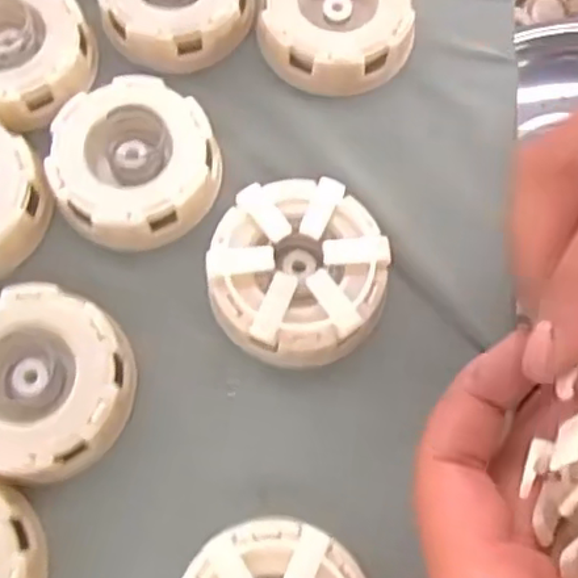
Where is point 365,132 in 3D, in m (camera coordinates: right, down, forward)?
(0.030, -0.062, 0.296)

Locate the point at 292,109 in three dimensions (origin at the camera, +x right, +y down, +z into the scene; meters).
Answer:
(0.001, -0.072, 0.299)

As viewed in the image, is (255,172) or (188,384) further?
(255,172)

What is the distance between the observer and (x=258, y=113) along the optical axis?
0.298 metres

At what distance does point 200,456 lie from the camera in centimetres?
26.0

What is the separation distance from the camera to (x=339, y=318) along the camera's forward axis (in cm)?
24.9

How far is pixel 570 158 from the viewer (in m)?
0.191

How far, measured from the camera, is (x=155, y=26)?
28.6 cm

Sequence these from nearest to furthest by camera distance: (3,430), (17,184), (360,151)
1. (3,430)
2. (17,184)
3. (360,151)

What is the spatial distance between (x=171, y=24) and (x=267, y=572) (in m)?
0.199

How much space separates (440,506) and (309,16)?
0.635ft

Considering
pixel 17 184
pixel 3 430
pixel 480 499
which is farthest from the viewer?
pixel 17 184

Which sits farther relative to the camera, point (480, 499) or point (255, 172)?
point (255, 172)

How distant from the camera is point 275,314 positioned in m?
0.248

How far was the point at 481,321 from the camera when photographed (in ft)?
0.872

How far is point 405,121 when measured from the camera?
298 mm

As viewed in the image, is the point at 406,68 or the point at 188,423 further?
the point at 406,68

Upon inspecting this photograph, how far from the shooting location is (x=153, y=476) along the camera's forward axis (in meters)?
0.258

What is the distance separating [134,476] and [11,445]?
0.042 meters

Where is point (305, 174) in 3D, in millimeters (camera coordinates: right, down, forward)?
(6, -45, 291)

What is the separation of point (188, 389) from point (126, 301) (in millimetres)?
39

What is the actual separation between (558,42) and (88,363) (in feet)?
2.328

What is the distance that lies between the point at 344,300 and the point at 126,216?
0.268 feet
